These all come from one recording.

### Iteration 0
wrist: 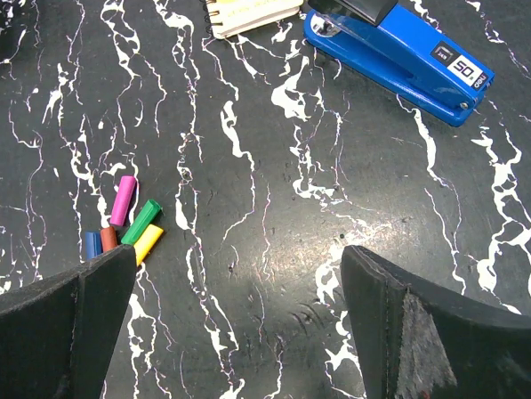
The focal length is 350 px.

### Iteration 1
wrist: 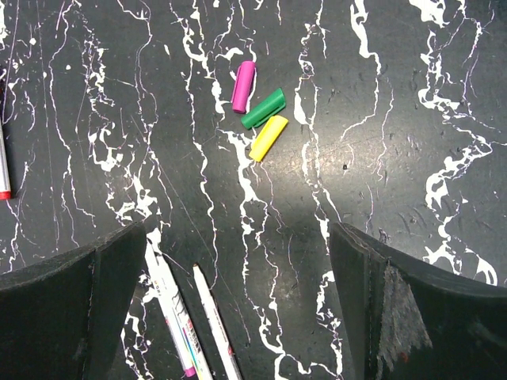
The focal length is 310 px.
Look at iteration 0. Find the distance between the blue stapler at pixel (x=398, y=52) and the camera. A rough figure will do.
Maybe 237 mm.

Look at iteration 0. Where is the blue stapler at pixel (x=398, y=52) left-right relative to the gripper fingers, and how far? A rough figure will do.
Maybe 108 mm right.

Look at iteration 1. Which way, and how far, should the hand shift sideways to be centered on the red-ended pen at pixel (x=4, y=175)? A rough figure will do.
236 mm left.

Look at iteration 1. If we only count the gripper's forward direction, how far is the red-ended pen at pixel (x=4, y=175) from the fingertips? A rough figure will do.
129 mm along the approach axis.

